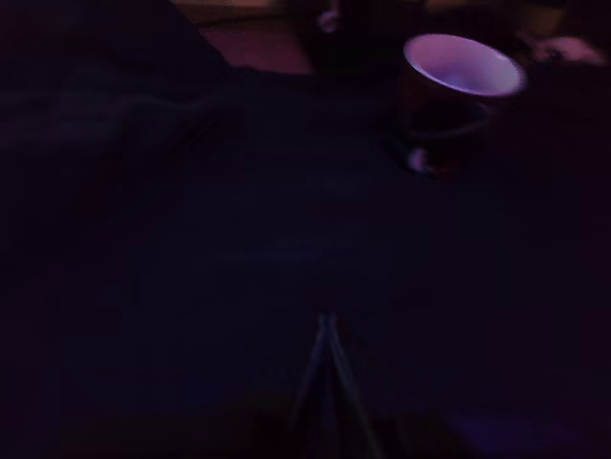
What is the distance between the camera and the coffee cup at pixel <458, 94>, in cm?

Maybe 27.8 centimeters.

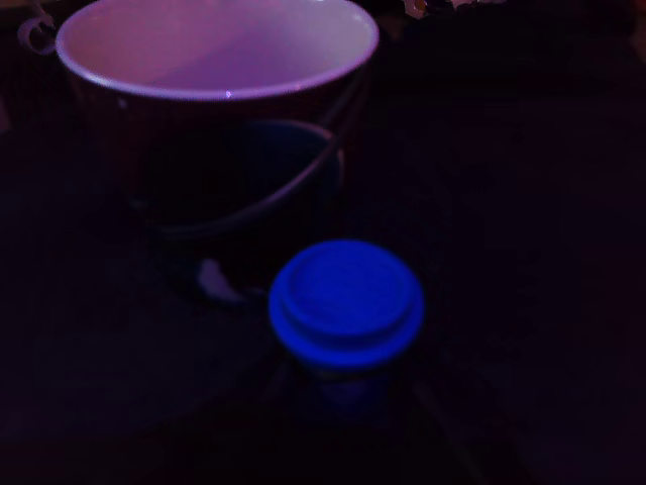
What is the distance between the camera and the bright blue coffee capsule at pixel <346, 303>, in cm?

Maybe 10.4 centimeters.

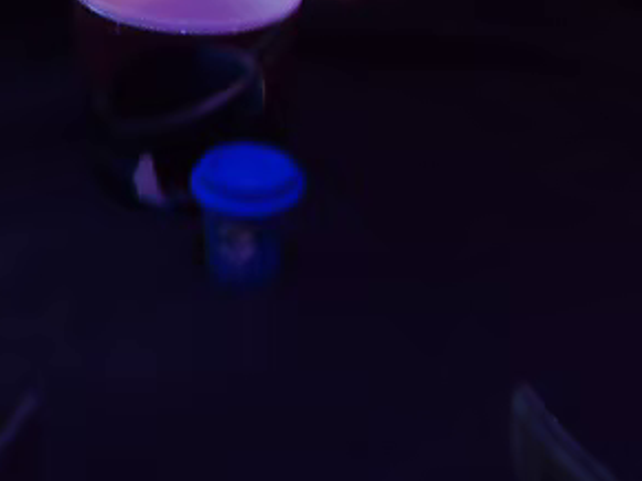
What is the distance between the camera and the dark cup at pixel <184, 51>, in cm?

Maybe 31.8 centimeters.

